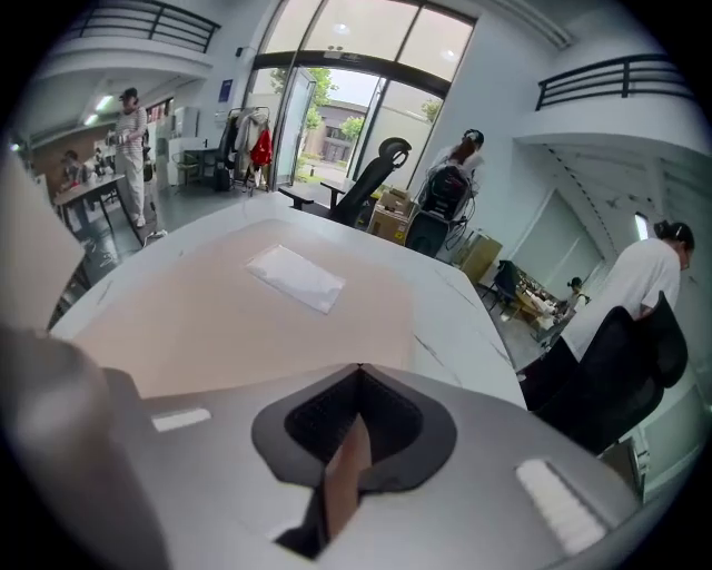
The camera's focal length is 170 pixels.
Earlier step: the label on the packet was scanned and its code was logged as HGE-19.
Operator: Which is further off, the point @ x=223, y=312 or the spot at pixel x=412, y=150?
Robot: the spot at pixel x=412, y=150
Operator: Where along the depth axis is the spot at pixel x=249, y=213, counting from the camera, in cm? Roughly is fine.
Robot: roughly 35 cm
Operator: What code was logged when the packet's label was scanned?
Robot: The code HGE-19
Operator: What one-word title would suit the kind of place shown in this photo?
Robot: Workspace
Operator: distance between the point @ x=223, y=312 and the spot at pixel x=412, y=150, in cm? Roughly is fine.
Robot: roughly 306 cm
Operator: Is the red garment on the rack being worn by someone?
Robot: No, it is hanging on the rack.
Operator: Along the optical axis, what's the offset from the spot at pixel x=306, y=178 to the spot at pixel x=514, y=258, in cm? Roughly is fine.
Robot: roughly -56 cm
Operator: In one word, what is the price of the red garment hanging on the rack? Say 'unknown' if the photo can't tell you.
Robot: Unknown
